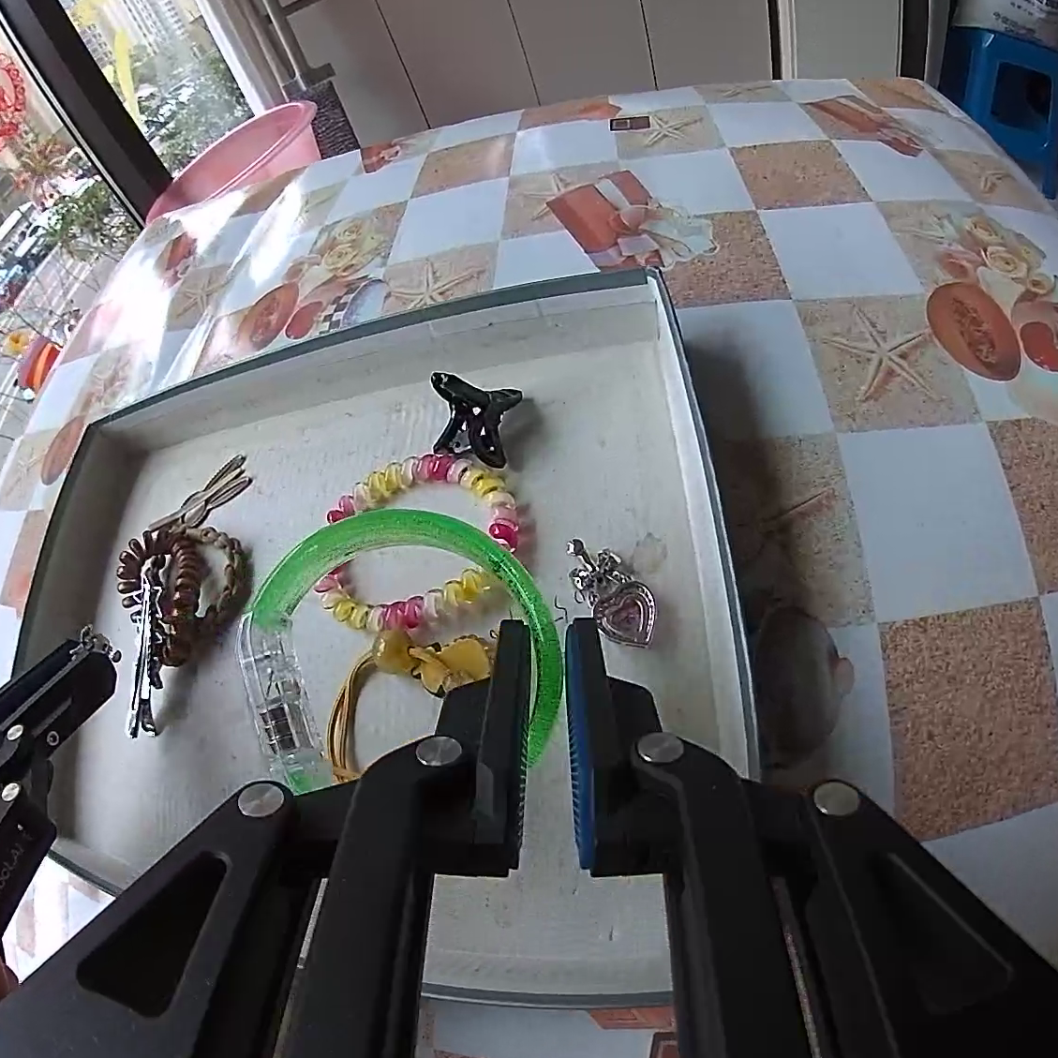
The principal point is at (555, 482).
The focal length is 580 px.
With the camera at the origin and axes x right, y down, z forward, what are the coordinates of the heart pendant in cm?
[2.4, 3.3, 15.7]

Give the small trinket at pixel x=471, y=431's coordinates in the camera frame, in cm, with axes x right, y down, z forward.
[-2.3, -2.0, 18.4]

